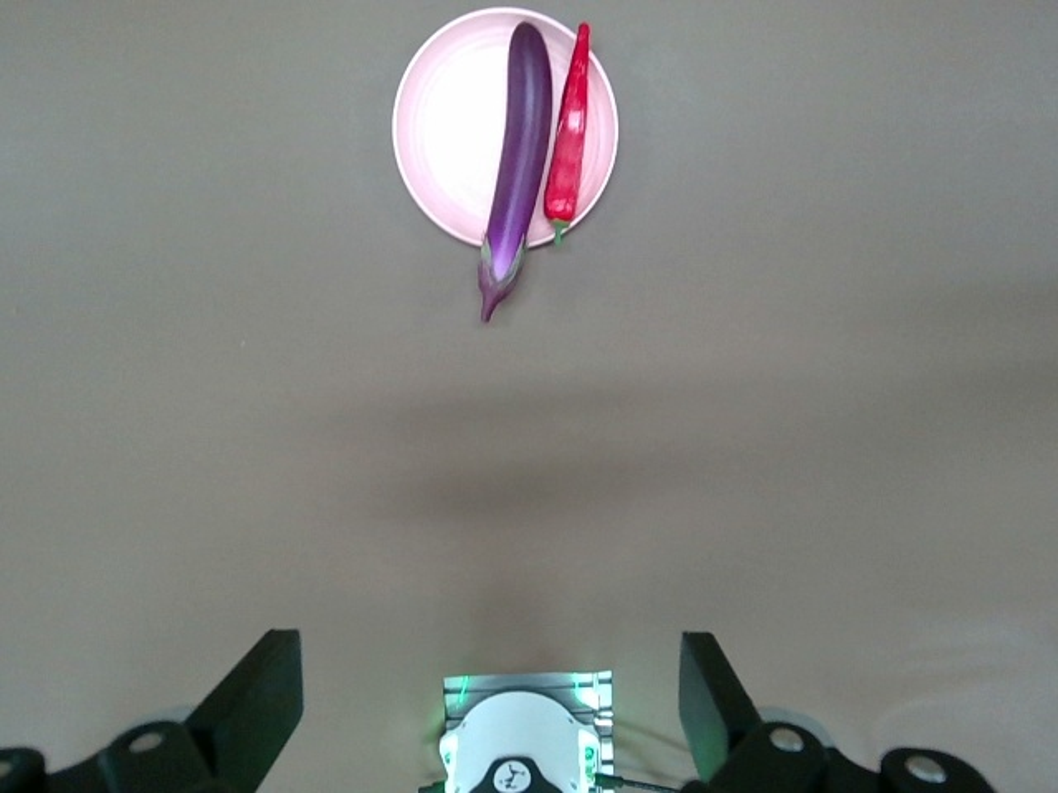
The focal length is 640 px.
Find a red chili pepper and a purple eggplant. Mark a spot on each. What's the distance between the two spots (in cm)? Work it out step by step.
Red chili pepper: pixel (572, 126), depth ≈ 54.6 cm
Purple eggplant: pixel (516, 139), depth ≈ 54.1 cm
Offset in the image plane ≈ 5.0 cm
Depth offset = 54.6 - 54.1 = 0.5 cm
Straight-line distance = √(offset in the image plane² + depth offset²) = √(5.0² + 0.5²) = 5.0 cm
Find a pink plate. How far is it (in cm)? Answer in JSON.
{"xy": [437, 126], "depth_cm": 57.4}
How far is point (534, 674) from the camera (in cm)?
73.8
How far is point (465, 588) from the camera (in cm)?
70.8
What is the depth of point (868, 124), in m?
0.576
